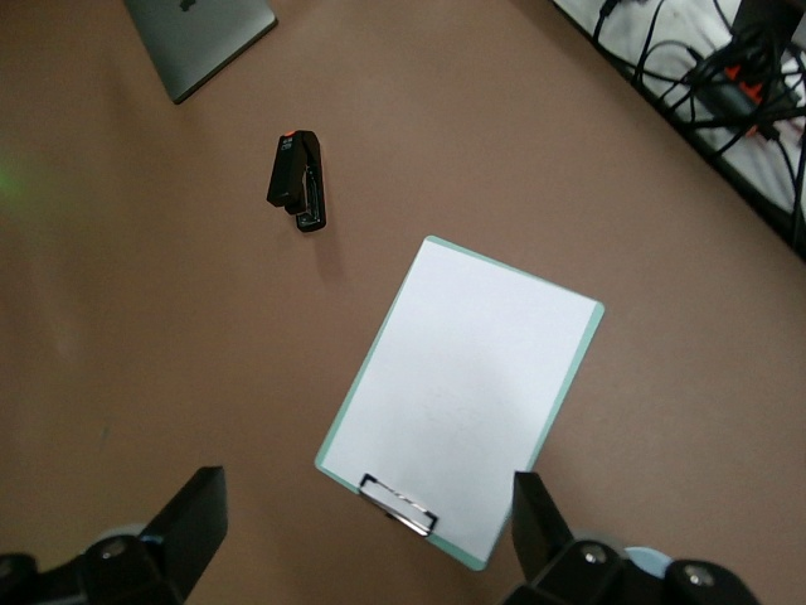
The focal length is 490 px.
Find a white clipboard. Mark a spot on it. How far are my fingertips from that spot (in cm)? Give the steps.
Where the fingertips would meet: at (373, 482), depth: about 16.4 cm
White clipboard: at (448, 410), depth: about 54.3 cm
Ahead = object depth - fingertip depth = 54.3 - 16.4 = 37.9 cm
Right of the fingertips: about 5.9 cm
Down from the fingertips: about 5.8 cm
Straight-line distance = sqrt(ahead^2 + right^2 + down^2) = sqrt(37.9^2 + 5.9^2 + 5.8^2) = 38.8 cm
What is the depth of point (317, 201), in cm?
64.4
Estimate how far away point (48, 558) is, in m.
0.662
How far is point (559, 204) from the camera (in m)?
0.559
